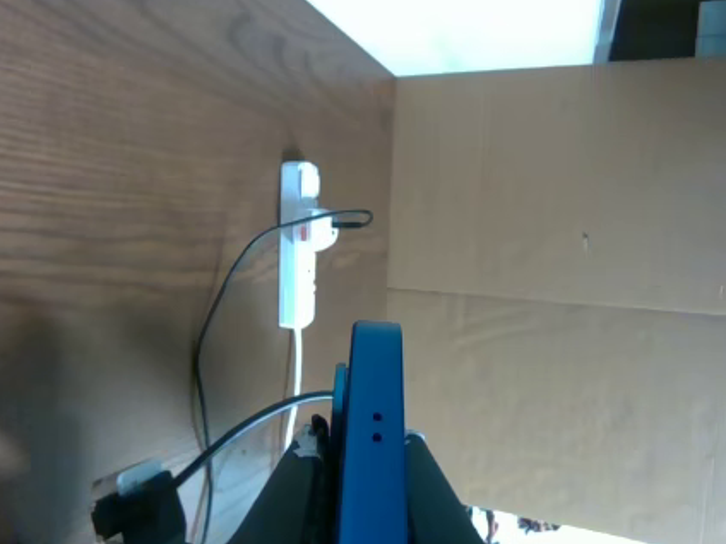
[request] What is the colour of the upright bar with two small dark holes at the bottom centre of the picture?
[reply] The bar is blue.
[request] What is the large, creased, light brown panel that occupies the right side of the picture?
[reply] It is a sheet of cardboard.
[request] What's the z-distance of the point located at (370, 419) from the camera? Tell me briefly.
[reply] Approximately 8 cm.
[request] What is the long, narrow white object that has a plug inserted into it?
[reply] It is a power strip.
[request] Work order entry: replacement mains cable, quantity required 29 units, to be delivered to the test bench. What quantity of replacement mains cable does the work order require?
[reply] 29 units
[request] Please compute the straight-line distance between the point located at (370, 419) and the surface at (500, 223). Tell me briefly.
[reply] About 94 cm.
